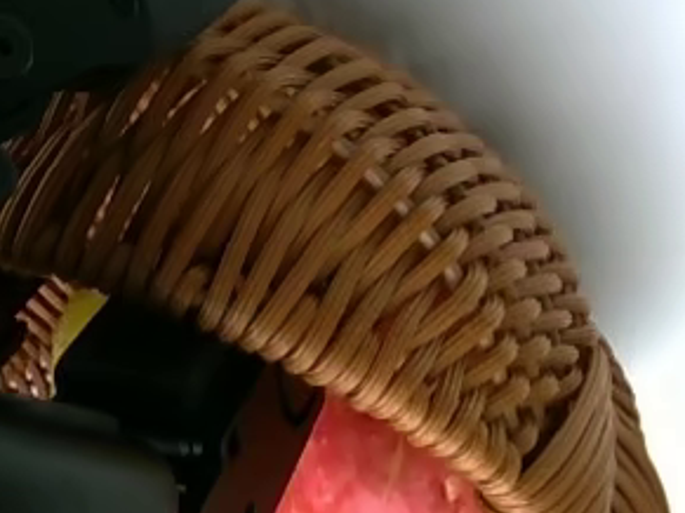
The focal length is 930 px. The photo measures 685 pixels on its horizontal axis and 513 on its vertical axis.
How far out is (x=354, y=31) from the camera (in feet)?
0.68

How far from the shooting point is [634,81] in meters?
0.20

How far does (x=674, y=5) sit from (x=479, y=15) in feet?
0.12

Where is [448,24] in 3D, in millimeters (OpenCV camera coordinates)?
(22, -49, 202)

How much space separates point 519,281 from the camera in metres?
0.14

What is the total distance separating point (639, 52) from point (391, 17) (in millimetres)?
50

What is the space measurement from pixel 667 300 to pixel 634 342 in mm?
21

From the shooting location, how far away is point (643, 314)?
10.45 inches

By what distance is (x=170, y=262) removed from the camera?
0.11m

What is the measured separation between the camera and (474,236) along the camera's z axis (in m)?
0.14

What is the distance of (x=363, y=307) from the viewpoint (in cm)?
12.0

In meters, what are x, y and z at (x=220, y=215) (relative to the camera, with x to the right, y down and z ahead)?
(-0.015, -0.005, 0.114)

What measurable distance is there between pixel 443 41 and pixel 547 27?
0.070 feet

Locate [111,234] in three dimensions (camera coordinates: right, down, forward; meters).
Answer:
(-0.028, -0.003, 0.110)

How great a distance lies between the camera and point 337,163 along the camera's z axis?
0.12 metres

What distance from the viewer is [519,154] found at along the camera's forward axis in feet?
0.75
